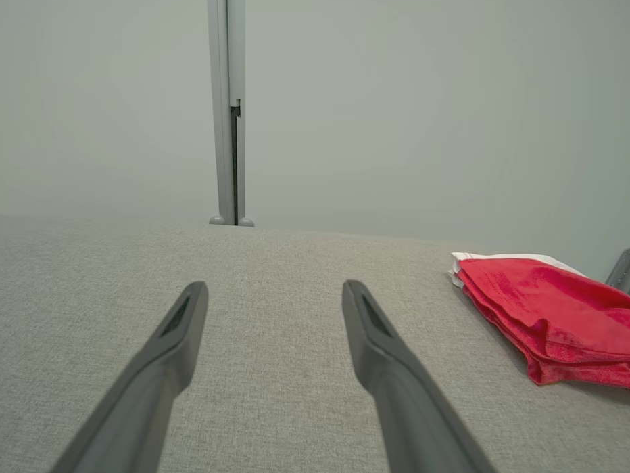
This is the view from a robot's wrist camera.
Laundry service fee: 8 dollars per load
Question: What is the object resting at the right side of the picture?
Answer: A folded red cloth item

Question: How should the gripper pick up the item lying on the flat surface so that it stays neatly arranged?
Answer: Grasp all of its layers together and lift it slowly while keeping it level.

Question: The folded red garment located at column 566, row 322 is how far from the spot at pixel column 9, row 198?
Answer: 112.1 cm

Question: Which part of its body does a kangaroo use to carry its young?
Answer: Its pouch

Question: The spot at pixel column 457, row 304 is how far from the spot at pixel column 426, row 180?
Answer: 50.4 cm

Question: What's the range from the camera to the folded red garment located at column 566, row 322?
Answer: 28.6 cm

Question: Which one's nearer, the spot at pixel column 180, row 171 or the spot at pixel column 197, row 245?
Answer: the spot at pixel column 197, row 245

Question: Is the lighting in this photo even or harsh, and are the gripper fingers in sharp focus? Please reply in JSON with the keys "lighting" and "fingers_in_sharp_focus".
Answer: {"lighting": "even", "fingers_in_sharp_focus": false}

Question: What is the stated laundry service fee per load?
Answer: The stated laundry service fee is 8 dollars per load.

